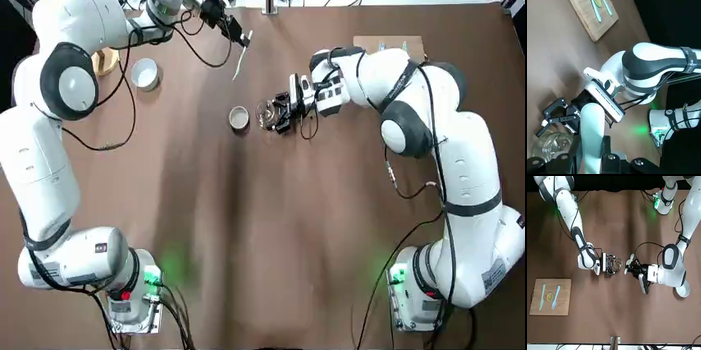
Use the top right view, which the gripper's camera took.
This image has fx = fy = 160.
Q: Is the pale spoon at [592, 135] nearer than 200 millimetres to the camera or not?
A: yes
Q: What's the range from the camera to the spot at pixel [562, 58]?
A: 483 millimetres
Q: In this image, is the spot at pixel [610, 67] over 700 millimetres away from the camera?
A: no
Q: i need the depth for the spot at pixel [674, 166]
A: 892 millimetres
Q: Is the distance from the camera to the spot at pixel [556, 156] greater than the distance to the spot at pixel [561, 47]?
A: no
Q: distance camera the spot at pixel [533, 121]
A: 360 millimetres
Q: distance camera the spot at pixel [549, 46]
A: 449 millimetres
